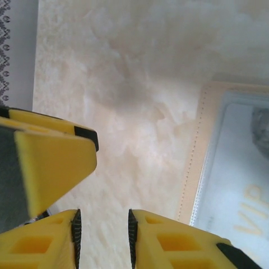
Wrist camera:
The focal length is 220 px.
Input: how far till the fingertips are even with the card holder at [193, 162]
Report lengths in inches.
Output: 2.2
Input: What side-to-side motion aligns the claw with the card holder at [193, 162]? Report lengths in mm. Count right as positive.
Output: +59
